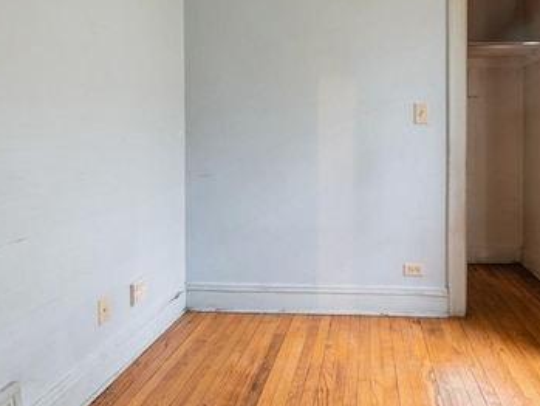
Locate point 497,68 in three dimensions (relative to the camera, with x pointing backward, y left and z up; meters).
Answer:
(-3.18, -1.98, 1.17)

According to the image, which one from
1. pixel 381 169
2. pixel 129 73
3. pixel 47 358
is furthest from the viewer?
pixel 381 169

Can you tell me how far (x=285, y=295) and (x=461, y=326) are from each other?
1078 mm

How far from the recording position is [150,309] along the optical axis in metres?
2.39

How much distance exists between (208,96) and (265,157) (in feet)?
1.73

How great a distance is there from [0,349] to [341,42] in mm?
2122

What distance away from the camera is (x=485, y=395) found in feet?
5.53

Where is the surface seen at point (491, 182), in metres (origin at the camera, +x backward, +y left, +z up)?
(-3.33, -1.96, 0.19)

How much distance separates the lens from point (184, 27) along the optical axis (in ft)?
8.40

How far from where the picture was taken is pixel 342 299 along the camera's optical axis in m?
2.56

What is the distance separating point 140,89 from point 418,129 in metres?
1.58

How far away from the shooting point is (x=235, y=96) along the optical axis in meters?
2.56

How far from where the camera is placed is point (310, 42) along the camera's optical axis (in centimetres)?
241

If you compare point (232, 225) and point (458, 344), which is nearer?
point (458, 344)

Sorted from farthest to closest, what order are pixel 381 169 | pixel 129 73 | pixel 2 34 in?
1. pixel 381 169
2. pixel 129 73
3. pixel 2 34

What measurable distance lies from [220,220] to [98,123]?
1.05 metres

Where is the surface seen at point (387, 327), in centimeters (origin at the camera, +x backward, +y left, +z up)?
(-236, -70, -72)

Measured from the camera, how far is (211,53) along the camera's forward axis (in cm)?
256

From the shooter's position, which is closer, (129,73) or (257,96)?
(129,73)

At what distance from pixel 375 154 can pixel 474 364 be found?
1242mm

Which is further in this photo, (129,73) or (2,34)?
(129,73)

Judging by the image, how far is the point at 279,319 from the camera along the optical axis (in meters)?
2.56

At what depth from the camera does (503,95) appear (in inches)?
126
